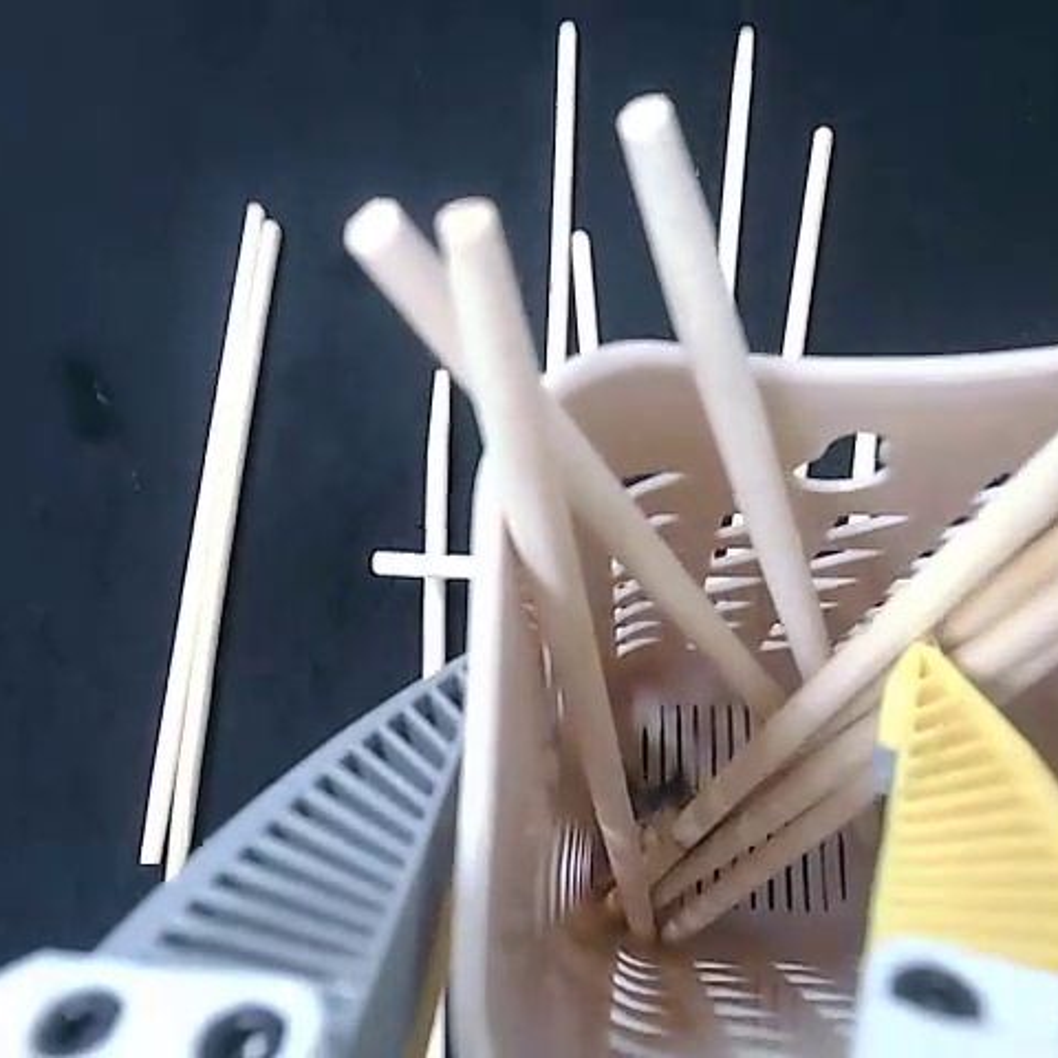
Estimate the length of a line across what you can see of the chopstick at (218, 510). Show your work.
True span: about 16.6 cm
Opposite edges: (165, 871), (261, 228)
Apparent span = sqrt((261 - 165)^2 + (871 - 228)^2) = 650 px
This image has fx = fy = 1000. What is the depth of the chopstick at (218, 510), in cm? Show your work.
Distance from the camera = focal length * true span / apparent span = 1000 * 16.6 / 650 = 25.5 cm
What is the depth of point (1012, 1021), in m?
0.071
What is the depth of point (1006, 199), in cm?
25.9
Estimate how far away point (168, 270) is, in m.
0.274
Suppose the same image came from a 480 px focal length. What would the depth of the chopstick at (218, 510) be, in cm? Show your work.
Distance from the camera = focal length * true span / apparent span = 480 * 16.6 / 650 = 12.3 cm
